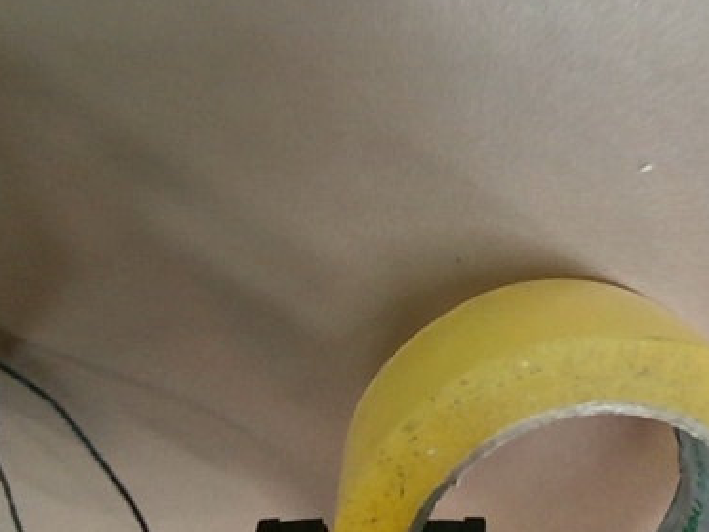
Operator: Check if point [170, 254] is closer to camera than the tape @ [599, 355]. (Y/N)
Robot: N
